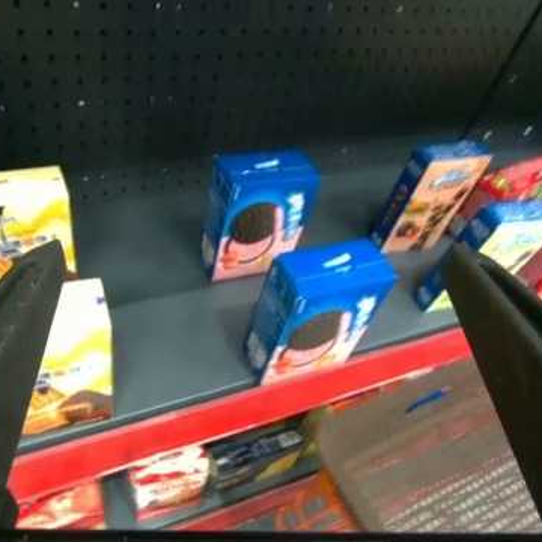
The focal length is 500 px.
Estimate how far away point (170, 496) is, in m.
0.799
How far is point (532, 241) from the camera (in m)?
0.530
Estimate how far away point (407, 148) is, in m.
0.837
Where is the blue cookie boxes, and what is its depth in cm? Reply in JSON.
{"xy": [316, 307], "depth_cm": 41.6}
